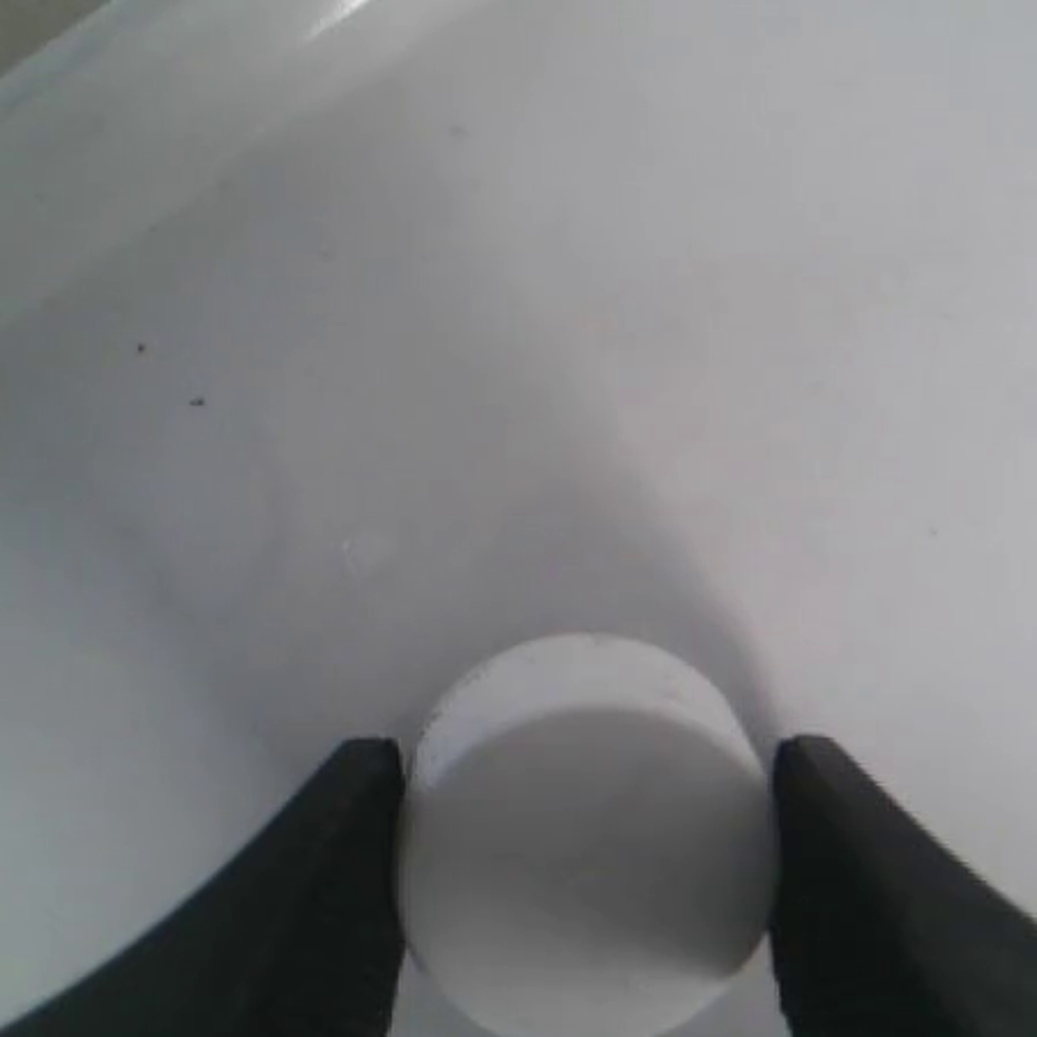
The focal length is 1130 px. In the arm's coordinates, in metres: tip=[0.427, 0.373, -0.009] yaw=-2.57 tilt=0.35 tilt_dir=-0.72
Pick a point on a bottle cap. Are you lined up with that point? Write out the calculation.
Bottle cap: pixel (586, 865)
Spot straight below the gripper: (592, 827)
Offset right in the picture: about 0.000 m
Offset up in the picture: about -0.002 m
Picture right, in the arm's axes = (cos(yaw), sin(yaw)) = (cos(-2.57), sin(-2.57)) = (-0.841, -0.541)
Picture up, in the arm's axes = (-sin(yaw), cos(yaw)) = (0.541, -0.841)
Move = offset right * picture right + offset up * picture up = 0.000 * (-0.841, -0.541) + (-0.002) * (0.541, -0.841) = (-0.001, 0.002) m
New position = tip + move = (0.427, 0.373) + (-0.001, 0.002) = (0.426, 0.375) m
Length of the move = sqrt((-0.001)^2 + 0.002^2) = 0.002 m
Lined up (within 0.02 m)? 0.002 < 0.02, so yes
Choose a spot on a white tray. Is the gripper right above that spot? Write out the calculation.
White tray: pixel (881, 346)
Spot straight below the gripper: (592, 827)
Offset right in the picture: about 0.031 m
Offset up in the picture: about 0.052 m
Picture right, in the arm's axes = (cos(yaw), sin(yaw)) = (cos(-2.57), sin(-2.57)) = (-0.841, -0.541)
Picture up, in the arm's axes = (-sin(yaw), cos(yaw)) = (0.541, -0.841)
Move = offset right * picture right + offset up * picture up = 0.031 * (-0.841, -0.541) + 0.052 * (0.541, -0.841) = (0.002, -0.061) m
New position = tip + move = (0.427, 0.373) + (0.002, -0.061) = (0.429, 0.312) m
Length of the move = sqrt(0.002^2 + (-0.061)^2) = 0.061 m
Lined up (within 0.02 m)? 0.061 >= 0.02, so no
